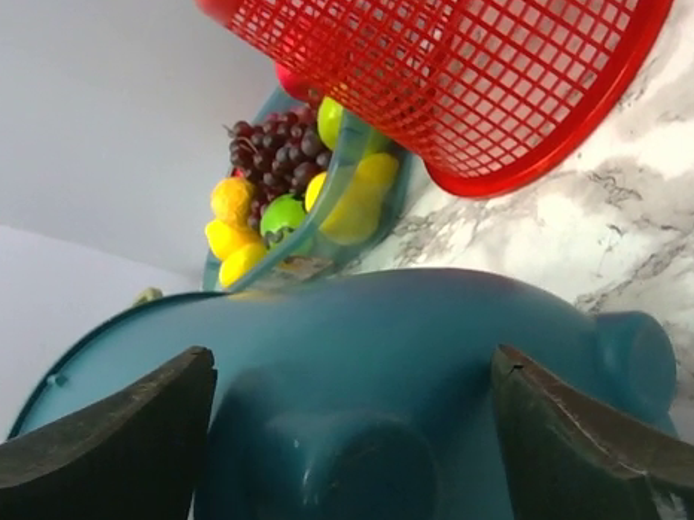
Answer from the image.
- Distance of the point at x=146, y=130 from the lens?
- Roughly 801 millimetres from the viewpoint.
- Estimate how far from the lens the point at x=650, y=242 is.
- Close to 278 millimetres.
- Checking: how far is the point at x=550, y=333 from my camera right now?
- Approximately 161 millimetres.
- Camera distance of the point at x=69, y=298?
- I'd say 1052 millimetres.
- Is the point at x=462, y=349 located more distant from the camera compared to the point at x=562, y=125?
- No.
